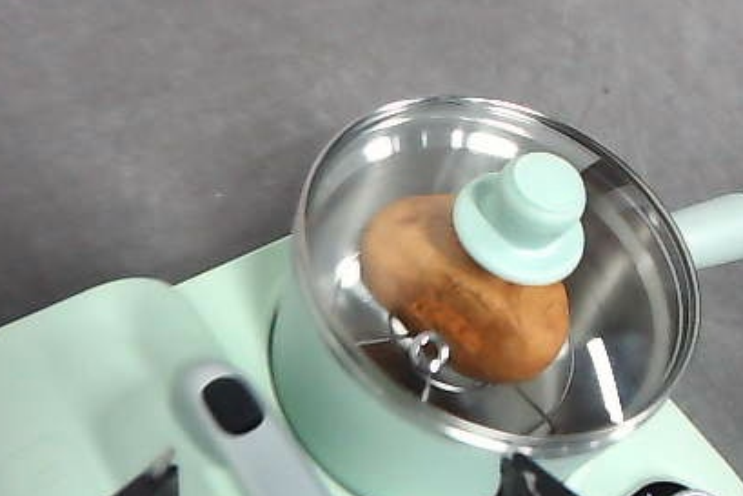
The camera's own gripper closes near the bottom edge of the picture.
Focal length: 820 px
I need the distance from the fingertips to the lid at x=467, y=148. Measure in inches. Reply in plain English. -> Estimated at 10.2 inches.
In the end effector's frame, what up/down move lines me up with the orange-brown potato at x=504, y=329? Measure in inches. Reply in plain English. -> It's 2.0 inches down in the gripper's frame.
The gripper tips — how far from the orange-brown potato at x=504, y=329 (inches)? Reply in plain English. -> Roughly 7.5 inches.
